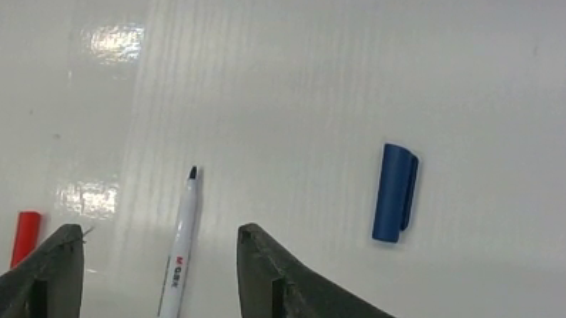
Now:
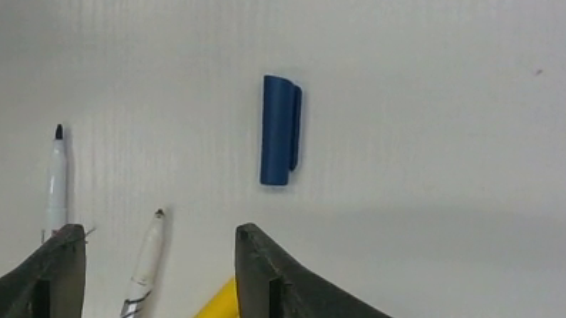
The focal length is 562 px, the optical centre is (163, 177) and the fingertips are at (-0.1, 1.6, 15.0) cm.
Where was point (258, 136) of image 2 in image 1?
[374, 196]
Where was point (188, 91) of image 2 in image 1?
[313, 150]
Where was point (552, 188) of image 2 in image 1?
out of view
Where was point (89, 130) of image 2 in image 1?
[219, 173]
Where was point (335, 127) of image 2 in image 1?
[448, 195]
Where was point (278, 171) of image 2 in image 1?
[390, 229]
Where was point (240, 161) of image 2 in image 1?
[354, 217]
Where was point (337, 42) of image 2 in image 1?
[456, 120]
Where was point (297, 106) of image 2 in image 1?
[413, 173]
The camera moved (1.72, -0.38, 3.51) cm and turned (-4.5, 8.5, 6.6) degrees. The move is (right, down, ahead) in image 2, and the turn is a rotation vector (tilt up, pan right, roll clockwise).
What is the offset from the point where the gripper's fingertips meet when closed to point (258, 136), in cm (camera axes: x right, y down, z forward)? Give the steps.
Match in image 1: (374, 196)
Lens distortion: small, but the shift is too small to rely on once the turn is undone
Depth by eye: about 22.2 cm
Right of the camera = (x - centre x) * depth / focal length = (258 - 163) * 22.2 / 562 = 3.8 cm
Down from the camera = (y - centre y) * depth / focal length = (136 - 177) * 22.2 / 562 = -1.6 cm
From the fingertips = (right, down, depth) - fingertips = (3.8, -1.6, 22.2) - (-0.1, 1.6, 15.0) = (3.9, -3.2, 7.2) cm
If I closed now, would that point be between the fingertips? no
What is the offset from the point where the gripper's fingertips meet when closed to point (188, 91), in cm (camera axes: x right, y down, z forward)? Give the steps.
Match in image 1: (313, 150)
Lens distortion: small
Without the rotation = (313, 150) rotated by (4.5, -8.5, -6.6) degrees = (221, 95)
Parallax in x = 221 - 188 = 33 px
Pixels from centre = 221 - 163 = 58 px
Depth = (focal length * move right - pixels from centre * move ahead) / parallax = (562 * 1.72 - 58 * 3.51) / 33 = (966.64 - 203.58) / 33 = 763.06 / 33 = 23.1 cm
Right of the camera = (x - centre x) * depth / focal length = (188 - 163) * 23.1 / 562 = 1.0 cm
Down from the camera = (y - centre y) * depth / focal length = (91 - 177) * 23.1 / 562 = -3.5 cm
From the fingertips = (right, down, depth) - fingertips = (1.0, -3.5, 23.1) - (-0.1, 1.6, 15.0) = (1.1, -5.1, 8.1) cm
If I closed now, would that point be between the fingertips? no
